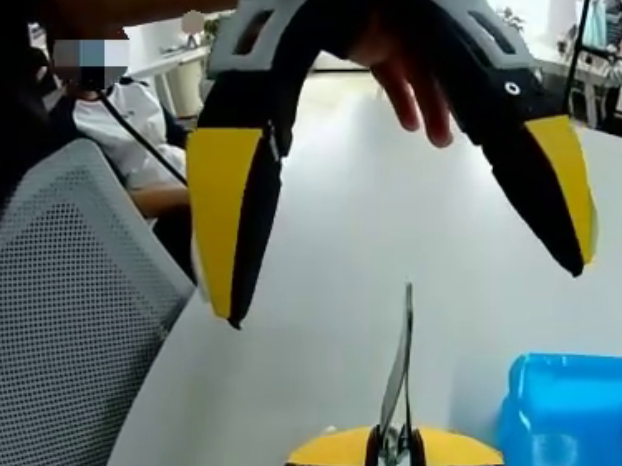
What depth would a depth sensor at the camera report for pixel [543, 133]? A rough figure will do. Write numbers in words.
Eight centimetres.
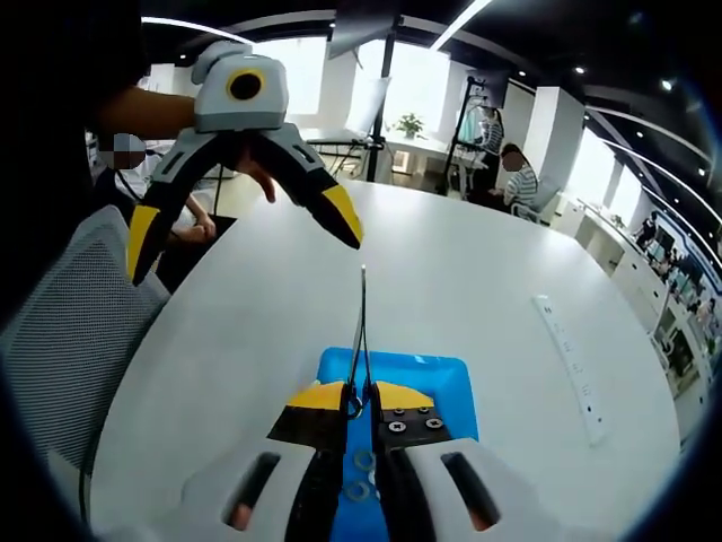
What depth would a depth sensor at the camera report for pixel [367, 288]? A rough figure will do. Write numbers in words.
Thirty-two centimetres.
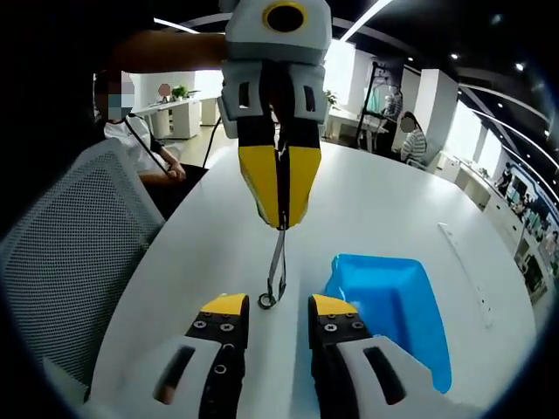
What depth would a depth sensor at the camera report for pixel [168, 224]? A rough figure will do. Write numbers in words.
Twenty-four centimetres.
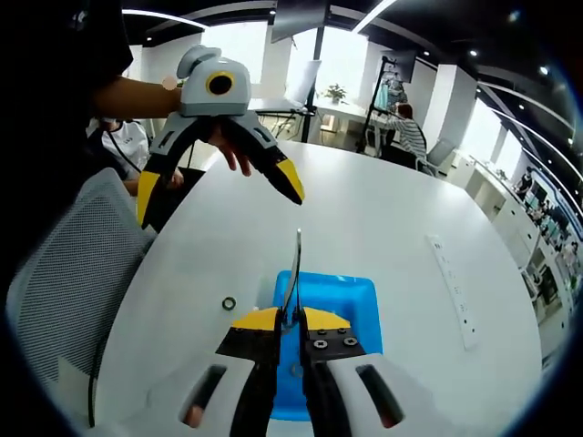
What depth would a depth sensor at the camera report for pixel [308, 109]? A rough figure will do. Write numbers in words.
Seventy-eight centimetres.
